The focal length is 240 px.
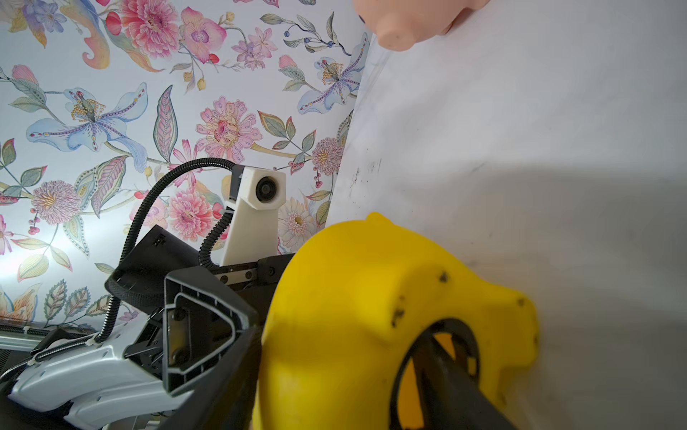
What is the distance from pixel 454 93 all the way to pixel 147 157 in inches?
26.37

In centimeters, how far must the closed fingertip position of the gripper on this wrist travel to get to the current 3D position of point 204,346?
8.7

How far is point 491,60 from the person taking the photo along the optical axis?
14.4cm

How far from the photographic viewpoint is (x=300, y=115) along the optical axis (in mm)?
617

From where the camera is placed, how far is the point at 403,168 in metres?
0.231

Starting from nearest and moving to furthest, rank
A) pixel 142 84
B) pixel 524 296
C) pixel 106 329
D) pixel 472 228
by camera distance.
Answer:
pixel 524 296
pixel 472 228
pixel 106 329
pixel 142 84

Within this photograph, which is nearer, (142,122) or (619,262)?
(619,262)

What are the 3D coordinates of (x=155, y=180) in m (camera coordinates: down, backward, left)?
(-0.059, -0.585, 0.437)

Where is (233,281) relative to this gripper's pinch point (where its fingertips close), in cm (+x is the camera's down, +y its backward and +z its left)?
(0.2, -8.6, 7.7)

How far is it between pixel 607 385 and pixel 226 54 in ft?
2.330

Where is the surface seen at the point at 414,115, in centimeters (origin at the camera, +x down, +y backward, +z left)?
(-8.1, -23.1, -7.6)

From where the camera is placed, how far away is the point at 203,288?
129 mm

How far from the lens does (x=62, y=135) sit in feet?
1.763

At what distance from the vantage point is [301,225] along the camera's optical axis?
664 millimetres

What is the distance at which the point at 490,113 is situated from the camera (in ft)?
0.445

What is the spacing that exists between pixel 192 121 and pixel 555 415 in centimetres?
69.6

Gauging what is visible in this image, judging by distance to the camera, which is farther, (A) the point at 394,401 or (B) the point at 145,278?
(B) the point at 145,278

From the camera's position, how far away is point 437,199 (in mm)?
167

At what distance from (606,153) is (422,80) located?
177 mm

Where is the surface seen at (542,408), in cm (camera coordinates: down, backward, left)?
(6.7, -8.5, -7.4)

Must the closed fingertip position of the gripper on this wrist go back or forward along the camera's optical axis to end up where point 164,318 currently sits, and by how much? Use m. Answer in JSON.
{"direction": "forward", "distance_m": 0.035}

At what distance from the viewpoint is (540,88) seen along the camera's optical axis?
10.9 cm

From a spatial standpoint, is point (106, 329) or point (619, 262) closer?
point (619, 262)

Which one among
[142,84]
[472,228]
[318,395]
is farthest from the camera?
[142,84]

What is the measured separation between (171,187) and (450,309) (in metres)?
0.687

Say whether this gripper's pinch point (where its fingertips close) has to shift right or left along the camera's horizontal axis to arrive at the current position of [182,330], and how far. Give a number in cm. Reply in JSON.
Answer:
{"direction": "left", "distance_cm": 8.3}

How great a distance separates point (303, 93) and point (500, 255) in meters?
0.596
